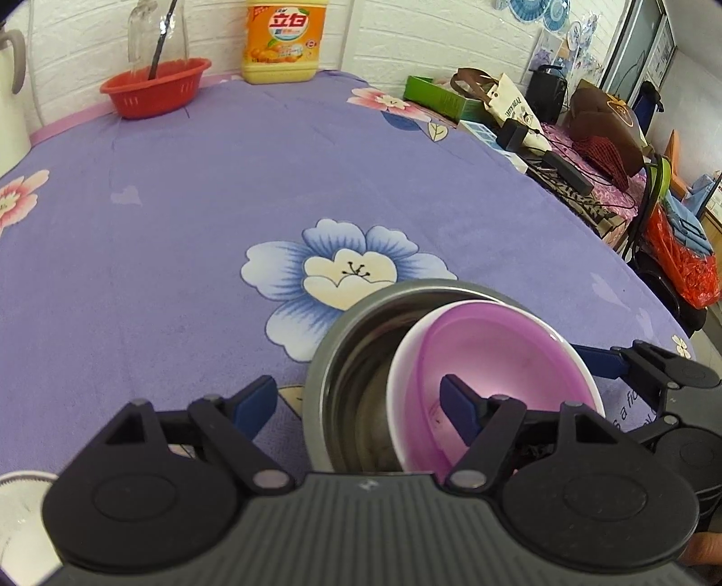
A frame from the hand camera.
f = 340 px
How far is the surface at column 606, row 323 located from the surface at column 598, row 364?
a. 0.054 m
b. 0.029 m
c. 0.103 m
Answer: c
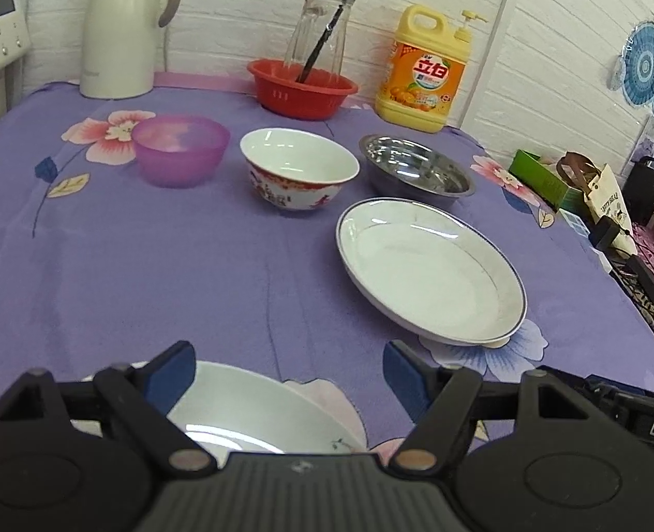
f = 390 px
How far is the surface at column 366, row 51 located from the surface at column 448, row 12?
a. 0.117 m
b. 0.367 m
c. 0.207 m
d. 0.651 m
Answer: c
